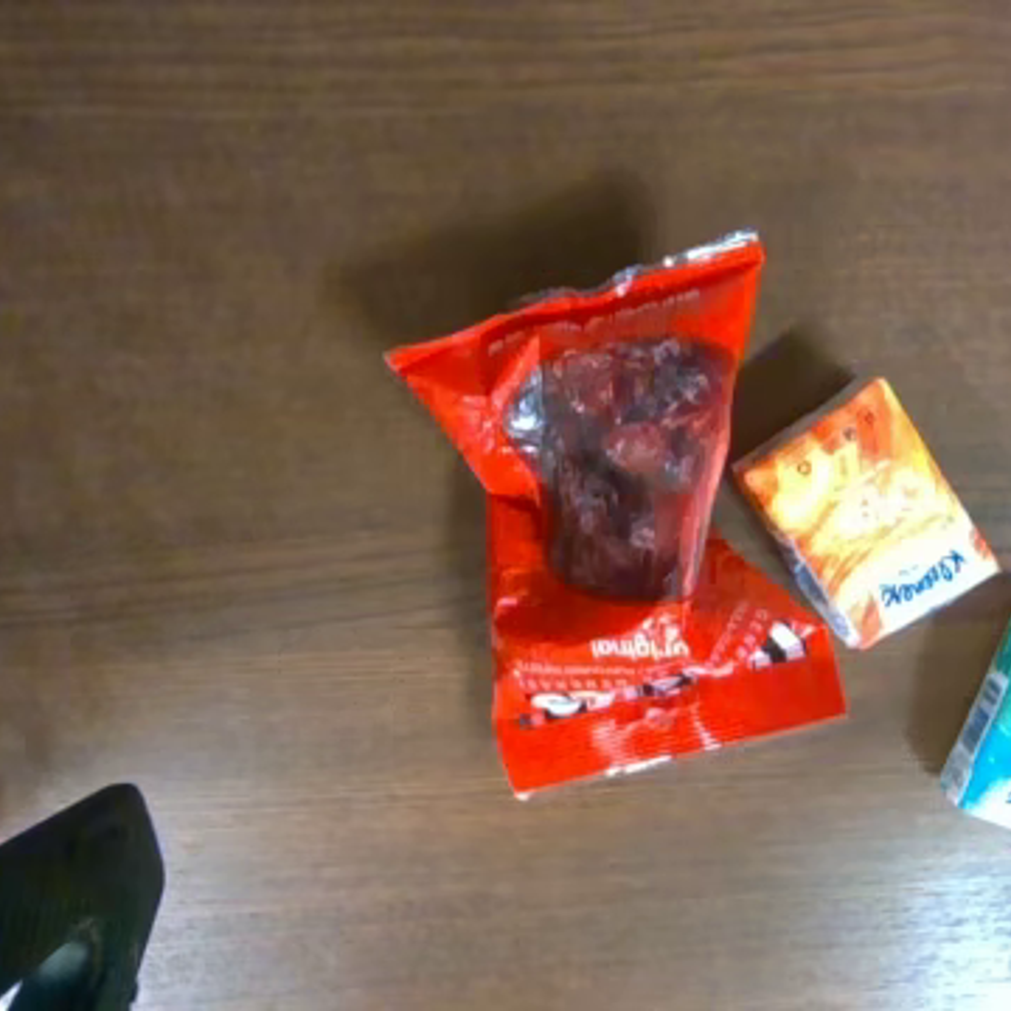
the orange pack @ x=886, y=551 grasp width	5.4 cm
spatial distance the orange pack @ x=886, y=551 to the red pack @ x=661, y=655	8.2 cm
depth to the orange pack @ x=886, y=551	29.0 cm
